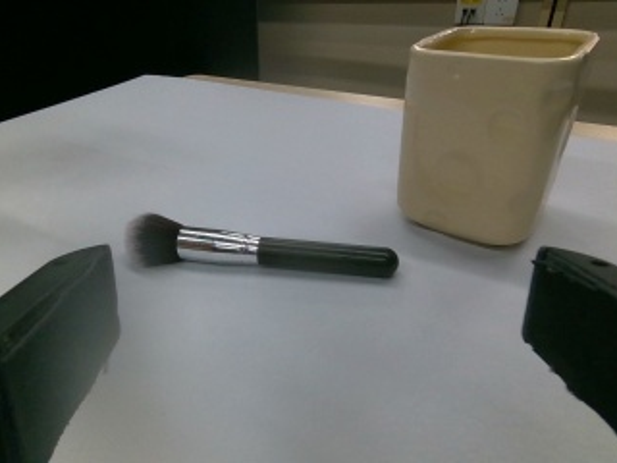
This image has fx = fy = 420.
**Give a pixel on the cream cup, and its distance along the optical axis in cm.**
(488, 132), 21.8 cm

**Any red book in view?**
No.

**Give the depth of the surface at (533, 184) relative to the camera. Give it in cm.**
22.7 cm.

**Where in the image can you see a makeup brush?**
(259, 249)

